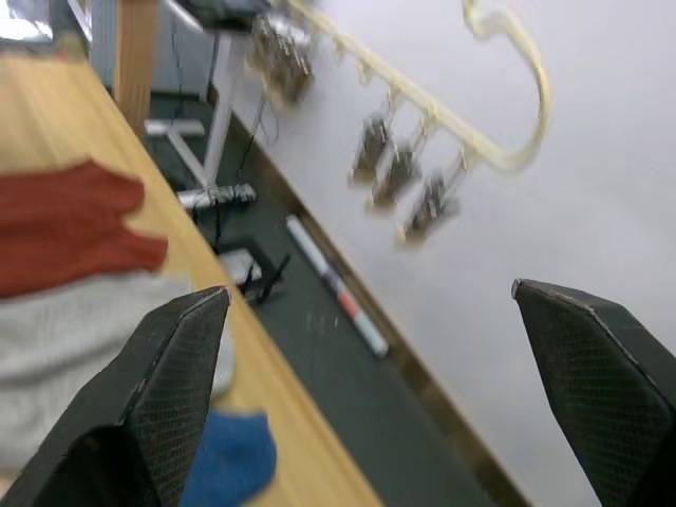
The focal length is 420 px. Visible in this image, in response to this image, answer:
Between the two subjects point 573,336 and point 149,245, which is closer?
point 573,336

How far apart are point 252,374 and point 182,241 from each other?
0.175 m

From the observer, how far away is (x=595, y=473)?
7.4 centimetres

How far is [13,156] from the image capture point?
0.440m

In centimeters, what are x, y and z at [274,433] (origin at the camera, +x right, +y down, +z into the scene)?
(-5.3, 14.6, 32.9)

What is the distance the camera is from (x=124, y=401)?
60 mm

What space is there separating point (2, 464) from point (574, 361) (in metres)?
0.321

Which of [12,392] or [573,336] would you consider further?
[12,392]

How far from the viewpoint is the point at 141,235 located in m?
0.423

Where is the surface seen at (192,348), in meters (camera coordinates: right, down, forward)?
(-0.029, 0.019, 0.081)

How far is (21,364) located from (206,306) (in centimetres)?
28.8

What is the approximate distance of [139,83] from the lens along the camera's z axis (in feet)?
2.063

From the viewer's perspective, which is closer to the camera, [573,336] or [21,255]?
[573,336]

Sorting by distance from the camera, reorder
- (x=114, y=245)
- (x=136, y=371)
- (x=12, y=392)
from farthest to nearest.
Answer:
(x=114, y=245) > (x=12, y=392) > (x=136, y=371)

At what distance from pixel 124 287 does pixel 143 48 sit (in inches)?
16.22

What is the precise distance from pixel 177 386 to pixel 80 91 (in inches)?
25.82

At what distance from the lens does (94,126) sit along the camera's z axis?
0.530 metres

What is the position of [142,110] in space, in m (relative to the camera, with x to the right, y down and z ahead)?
(-0.319, -0.229, 0.656)

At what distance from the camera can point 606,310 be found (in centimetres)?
7.7

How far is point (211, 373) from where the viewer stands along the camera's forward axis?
9.4cm

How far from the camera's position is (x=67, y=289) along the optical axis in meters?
0.346

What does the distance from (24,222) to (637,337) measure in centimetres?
45.2

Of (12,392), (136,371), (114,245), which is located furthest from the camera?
(114,245)
